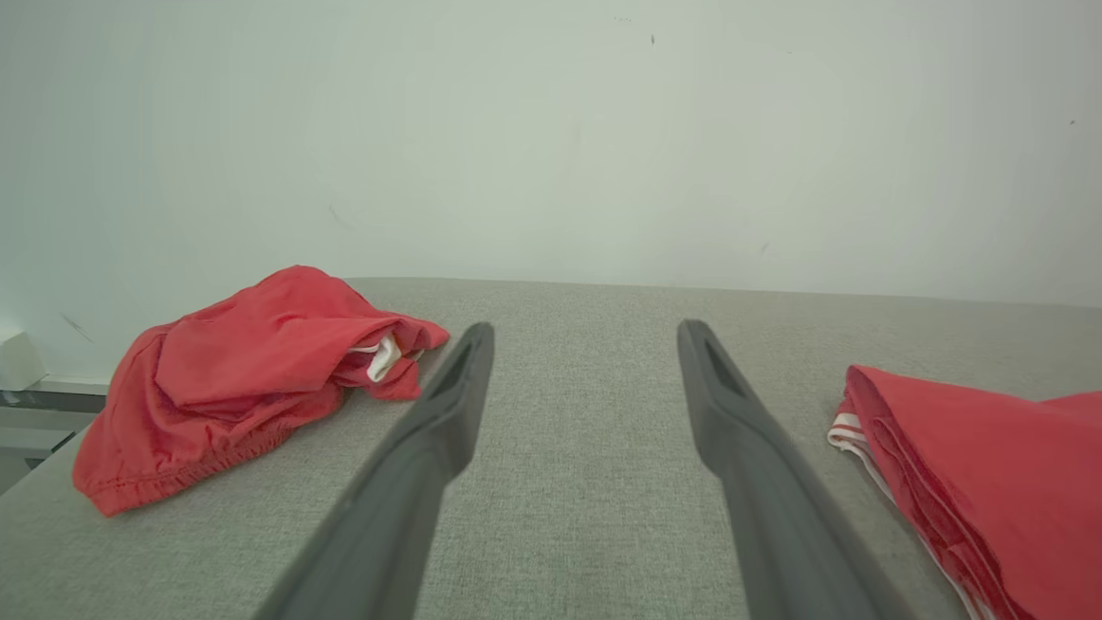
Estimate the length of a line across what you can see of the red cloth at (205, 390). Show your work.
Actual span ≈ 18.0 cm
Opposite edges: (84, 439), (396, 314)
Span in pixels = √((396 - 84)² + (439 - 314)²) = 336 px
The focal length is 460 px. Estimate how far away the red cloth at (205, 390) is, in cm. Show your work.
Depth = focal length × actual span / span in pixels = 460 × 18.0 / 336 = 24.6 cm
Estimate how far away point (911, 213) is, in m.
0.616
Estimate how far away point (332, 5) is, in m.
0.510
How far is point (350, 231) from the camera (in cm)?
62.4
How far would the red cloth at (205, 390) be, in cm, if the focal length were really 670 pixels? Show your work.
Depth = focal length × actual span / span in pixels = 670 × 18.0 / 336 = 35.9 cm
